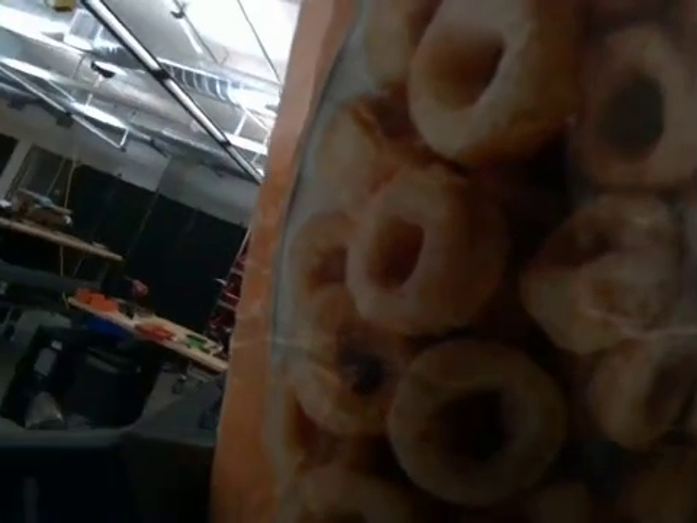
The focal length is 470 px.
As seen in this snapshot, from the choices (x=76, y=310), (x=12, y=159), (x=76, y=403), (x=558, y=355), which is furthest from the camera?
(x=12, y=159)

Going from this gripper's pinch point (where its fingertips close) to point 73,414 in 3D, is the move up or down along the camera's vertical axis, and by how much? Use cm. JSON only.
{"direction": "down", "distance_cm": 85.0}

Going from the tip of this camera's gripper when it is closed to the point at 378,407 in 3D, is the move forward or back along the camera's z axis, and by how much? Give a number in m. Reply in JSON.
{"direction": "back", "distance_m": 0.054}

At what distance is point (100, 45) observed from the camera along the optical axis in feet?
14.327

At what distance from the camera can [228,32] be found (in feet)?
12.605

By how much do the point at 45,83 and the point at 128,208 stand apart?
1647 millimetres

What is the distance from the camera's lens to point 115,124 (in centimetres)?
490.7

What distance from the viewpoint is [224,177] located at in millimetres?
4981

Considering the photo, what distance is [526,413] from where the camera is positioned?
5.1 centimetres

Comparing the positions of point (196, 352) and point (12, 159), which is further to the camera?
point (12, 159)

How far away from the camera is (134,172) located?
4909mm

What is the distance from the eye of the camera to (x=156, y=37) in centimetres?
400.4

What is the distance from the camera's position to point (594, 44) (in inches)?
2.02

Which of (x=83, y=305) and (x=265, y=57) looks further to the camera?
(x=265, y=57)

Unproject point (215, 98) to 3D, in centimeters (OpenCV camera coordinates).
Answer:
(-128.0, -158.0, 459.1)

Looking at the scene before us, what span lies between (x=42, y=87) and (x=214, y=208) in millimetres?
2098

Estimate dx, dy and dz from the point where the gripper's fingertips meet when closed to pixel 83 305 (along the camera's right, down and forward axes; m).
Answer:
(-1.690, 0.261, 2.907)

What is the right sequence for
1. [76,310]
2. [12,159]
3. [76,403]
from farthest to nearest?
1. [12,159]
2. [76,310]
3. [76,403]

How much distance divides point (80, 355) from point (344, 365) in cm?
316.4

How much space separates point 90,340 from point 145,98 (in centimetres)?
282.6

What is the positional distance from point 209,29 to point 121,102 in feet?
5.161

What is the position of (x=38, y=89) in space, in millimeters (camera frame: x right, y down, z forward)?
(-3147, -1750, 4857)

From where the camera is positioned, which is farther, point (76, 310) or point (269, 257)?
point (76, 310)

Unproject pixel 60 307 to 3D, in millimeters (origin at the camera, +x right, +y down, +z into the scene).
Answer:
(-2229, 355, 3688)

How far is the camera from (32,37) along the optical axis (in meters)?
4.652

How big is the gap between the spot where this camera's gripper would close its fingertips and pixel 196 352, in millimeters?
3028

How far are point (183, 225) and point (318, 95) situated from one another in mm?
4846
